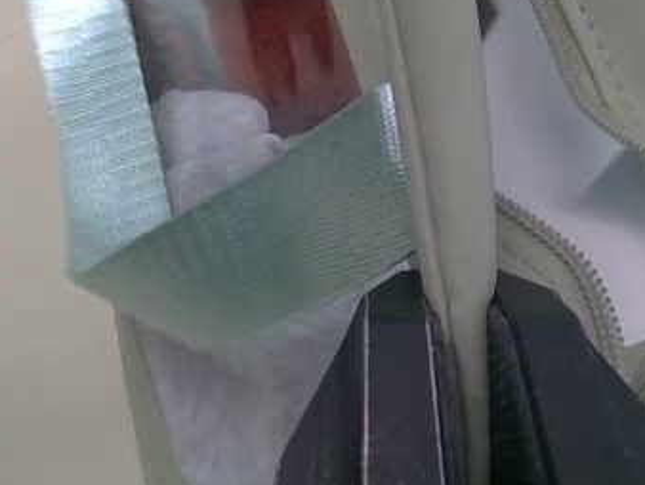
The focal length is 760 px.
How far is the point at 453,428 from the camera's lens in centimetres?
7.2

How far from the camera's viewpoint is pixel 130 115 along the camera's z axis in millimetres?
149

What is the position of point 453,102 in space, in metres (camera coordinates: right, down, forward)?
(0.015, -0.016, 0.084)

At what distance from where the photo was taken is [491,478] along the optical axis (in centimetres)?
7.3

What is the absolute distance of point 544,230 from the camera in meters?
0.100

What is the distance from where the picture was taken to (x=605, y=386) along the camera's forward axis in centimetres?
6.6

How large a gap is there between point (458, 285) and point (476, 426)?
0.048 ft

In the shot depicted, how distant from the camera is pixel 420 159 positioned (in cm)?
8.3

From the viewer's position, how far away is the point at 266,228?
10.8 centimetres

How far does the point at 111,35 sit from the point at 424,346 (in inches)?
4.39

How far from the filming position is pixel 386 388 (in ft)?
0.219

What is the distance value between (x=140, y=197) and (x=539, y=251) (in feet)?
0.254

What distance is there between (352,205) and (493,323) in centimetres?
2.6

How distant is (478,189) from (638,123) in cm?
4.1

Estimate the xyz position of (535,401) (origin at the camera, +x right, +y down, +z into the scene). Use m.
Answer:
(0.019, 0.014, 0.065)

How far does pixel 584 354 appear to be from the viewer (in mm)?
69

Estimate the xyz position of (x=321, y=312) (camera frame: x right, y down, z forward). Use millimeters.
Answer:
(0, 11, 122)
